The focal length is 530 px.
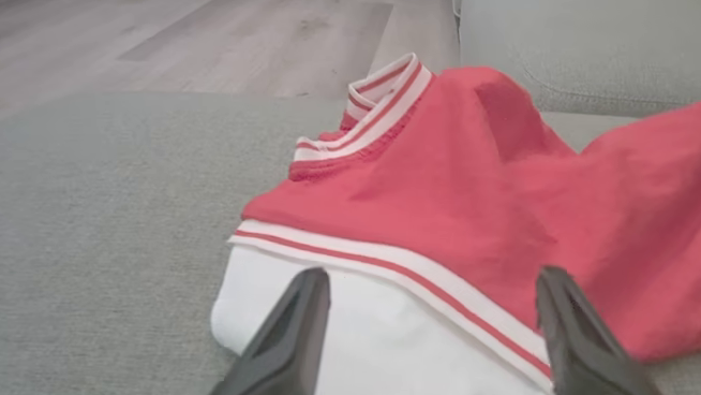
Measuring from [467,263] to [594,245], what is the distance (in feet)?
0.185

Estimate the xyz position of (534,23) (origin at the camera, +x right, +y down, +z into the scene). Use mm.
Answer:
(261, -249, 735)

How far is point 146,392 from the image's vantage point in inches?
7.41

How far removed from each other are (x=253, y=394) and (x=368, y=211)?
168mm

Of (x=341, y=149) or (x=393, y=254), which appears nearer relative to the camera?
(x=393, y=254)

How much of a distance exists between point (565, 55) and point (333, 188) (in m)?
0.468

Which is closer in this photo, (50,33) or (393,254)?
(393,254)

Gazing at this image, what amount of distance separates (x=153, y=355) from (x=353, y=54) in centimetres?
158.4

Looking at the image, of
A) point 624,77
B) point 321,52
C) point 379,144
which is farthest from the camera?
point 321,52

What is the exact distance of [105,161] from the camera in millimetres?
335

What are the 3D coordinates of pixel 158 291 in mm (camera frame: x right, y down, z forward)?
(-80, 40, 230)

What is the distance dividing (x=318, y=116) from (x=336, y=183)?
13.3 cm

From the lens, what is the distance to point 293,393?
79 mm

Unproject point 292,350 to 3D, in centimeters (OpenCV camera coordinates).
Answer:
(-0.9, 2.4, 8.1)

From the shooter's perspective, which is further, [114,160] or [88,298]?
[114,160]

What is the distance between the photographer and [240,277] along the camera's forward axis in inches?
8.47

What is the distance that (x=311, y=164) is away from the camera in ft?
0.923

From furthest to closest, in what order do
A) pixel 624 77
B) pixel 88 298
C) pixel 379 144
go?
pixel 624 77 > pixel 379 144 > pixel 88 298

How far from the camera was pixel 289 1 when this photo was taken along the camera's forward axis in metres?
2.283

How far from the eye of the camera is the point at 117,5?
2153 millimetres

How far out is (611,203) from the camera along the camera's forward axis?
217mm

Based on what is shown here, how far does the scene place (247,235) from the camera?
235mm

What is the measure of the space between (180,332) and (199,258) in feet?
0.147
